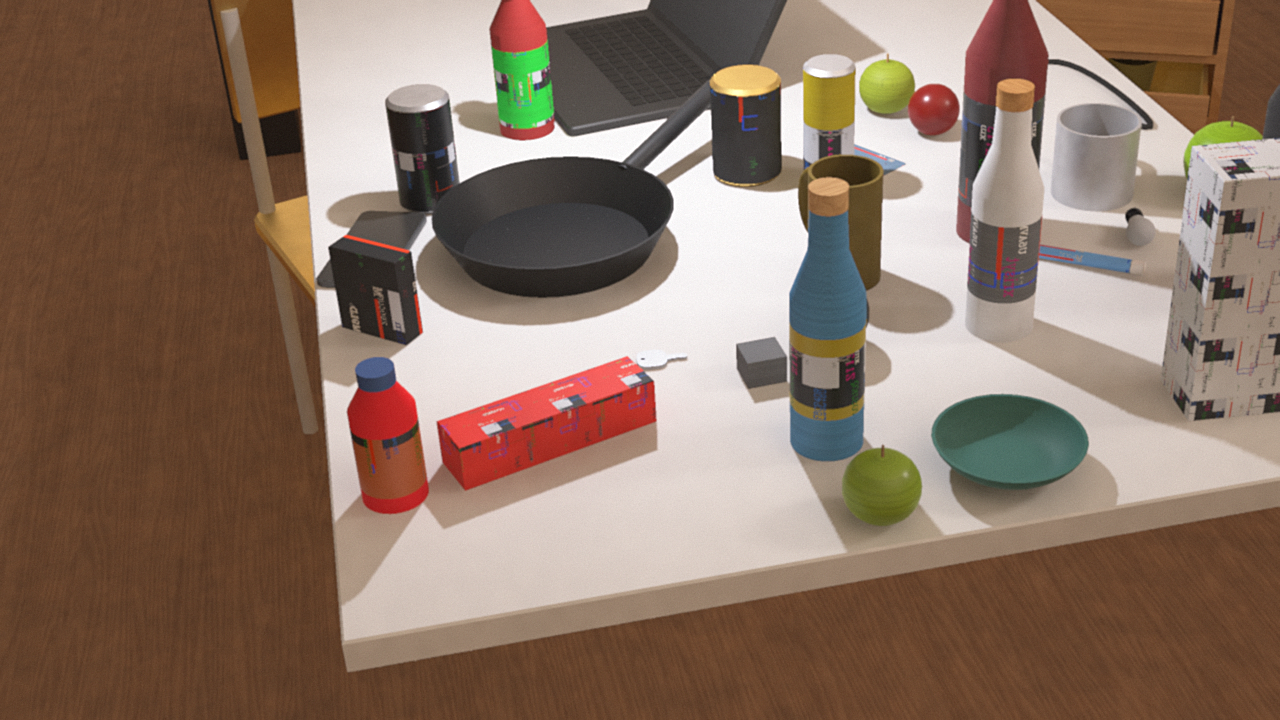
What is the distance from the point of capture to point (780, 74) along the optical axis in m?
2.002

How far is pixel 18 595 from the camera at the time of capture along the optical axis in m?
2.734

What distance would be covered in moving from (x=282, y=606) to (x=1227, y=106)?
2.653 metres

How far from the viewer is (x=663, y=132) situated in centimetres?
175.0

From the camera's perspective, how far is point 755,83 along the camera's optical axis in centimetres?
170.8

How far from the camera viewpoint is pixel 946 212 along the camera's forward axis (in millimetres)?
1682

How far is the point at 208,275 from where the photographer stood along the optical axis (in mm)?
3624

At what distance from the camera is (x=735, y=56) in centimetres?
195.1

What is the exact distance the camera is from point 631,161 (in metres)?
1.718

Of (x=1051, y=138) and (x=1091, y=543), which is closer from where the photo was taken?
(x=1051, y=138)

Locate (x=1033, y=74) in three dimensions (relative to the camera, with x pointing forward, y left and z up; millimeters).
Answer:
(1520, -360, 261)

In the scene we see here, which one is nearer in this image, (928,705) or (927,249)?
(927,249)

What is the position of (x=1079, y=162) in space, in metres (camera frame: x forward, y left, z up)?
(1.646, -0.435, 0.196)

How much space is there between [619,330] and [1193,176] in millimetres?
518

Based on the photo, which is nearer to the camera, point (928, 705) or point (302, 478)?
point (928, 705)

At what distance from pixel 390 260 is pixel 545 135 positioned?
457 mm

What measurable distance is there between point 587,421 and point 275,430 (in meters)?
1.859
